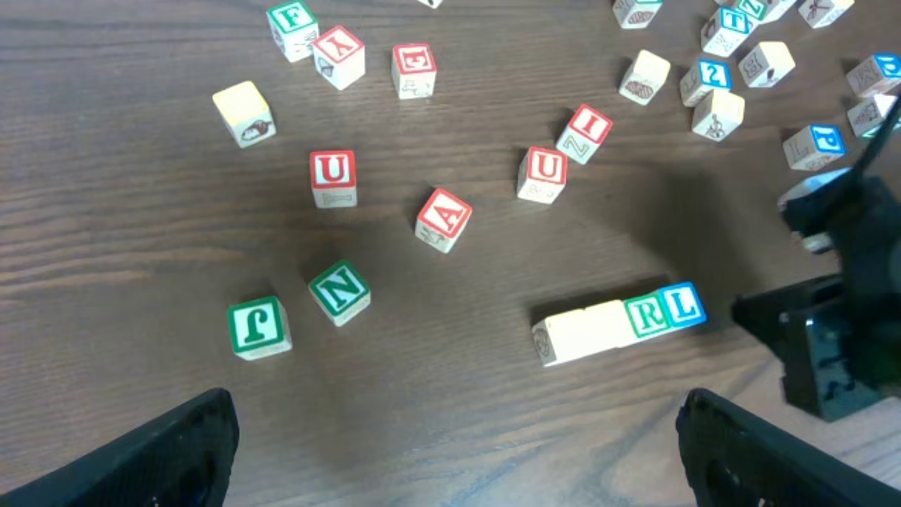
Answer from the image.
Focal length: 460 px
### Lining up with the cube at column 242, row 106 — what's the left/right and up/down move for the gripper? Roughly is fine.
6 inches to the left and 1 inch up

### Can you tell me the distance from the gripper's fingers to the green block at column 339, row 288? Roughly is fine.
8 inches

### Does the TCP fall short of the cube at column 242, row 106 after 20 inches along its heading?
no

